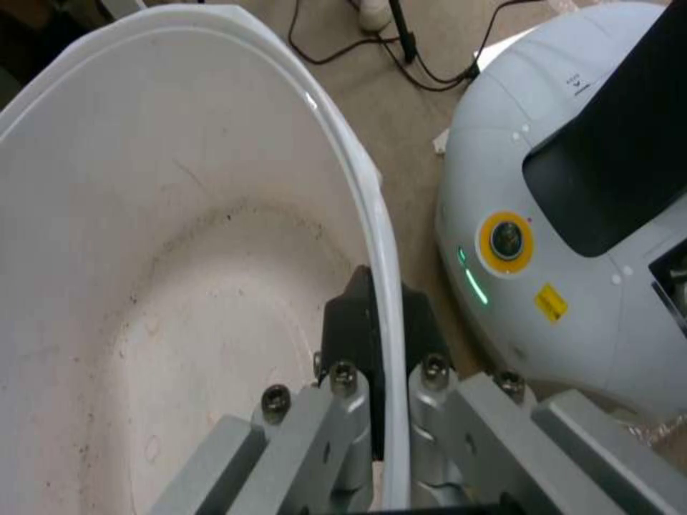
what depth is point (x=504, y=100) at 25.3 inches
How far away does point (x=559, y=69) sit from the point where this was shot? 24.8 inches
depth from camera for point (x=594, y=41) 24.8 inches
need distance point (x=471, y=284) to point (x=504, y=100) 10.4 inches
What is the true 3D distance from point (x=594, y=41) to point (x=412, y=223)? 17.6 inches
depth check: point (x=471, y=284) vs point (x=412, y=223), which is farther Point (x=412, y=223)
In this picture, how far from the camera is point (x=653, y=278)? 19.6 inches
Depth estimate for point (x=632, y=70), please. 19.7 inches
